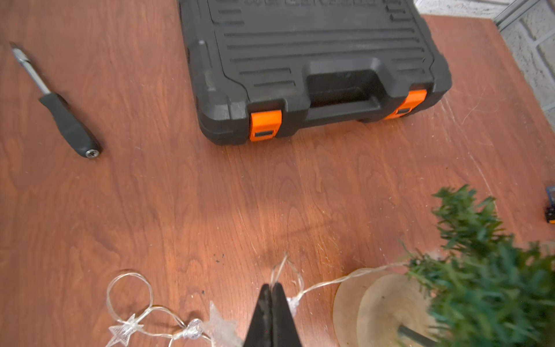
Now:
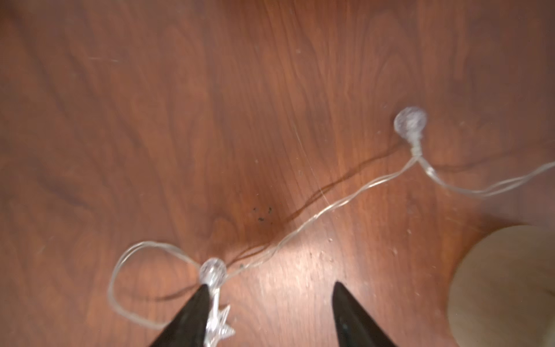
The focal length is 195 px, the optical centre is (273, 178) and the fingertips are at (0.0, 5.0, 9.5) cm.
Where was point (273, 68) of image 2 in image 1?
[230, 183]
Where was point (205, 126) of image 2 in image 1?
[193, 209]
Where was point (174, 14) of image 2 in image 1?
[185, 159]
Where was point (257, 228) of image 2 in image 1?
[215, 266]
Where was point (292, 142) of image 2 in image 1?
[237, 218]
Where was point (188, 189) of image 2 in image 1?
[178, 242]
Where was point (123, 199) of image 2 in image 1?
[139, 247]
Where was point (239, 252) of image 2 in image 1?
[202, 282]
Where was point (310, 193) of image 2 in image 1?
[246, 246]
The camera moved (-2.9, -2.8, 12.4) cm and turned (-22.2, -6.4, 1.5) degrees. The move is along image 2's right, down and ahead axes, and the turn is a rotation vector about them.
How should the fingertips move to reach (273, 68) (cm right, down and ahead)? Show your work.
In image 1: (230, 183)
Lens distortion: small, but non-square pixels can throw off triangulation
Depth ≈ 12.1 cm
Right of the camera ≈ 0.0 cm
Down from the camera ≈ -6.4 cm
From the fingertips = (right, down, depth) - fingertips = (0.0, -6.4, 12.1) - (0.0, 5.0, 9.5) = (0.0, -11.4, 2.6) cm
Would the fingertips close on that exact spot? no
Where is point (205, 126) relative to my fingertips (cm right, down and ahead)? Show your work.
In image 1: (193, 209)
Lens distortion: small, but non-square pixels can throw off triangulation
Depth ≈ 12.1 cm
Right of the camera ≈ -4.2 cm
Down from the camera ≈ -3.0 cm
From the fingertips = (right, down, depth) - fingertips = (-4.2, -3.0, 12.1) - (0.0, 5.0, 9.5) = (-4.2, -8.0, 2.6) cm
Would the fingertips close on that exact spot? no
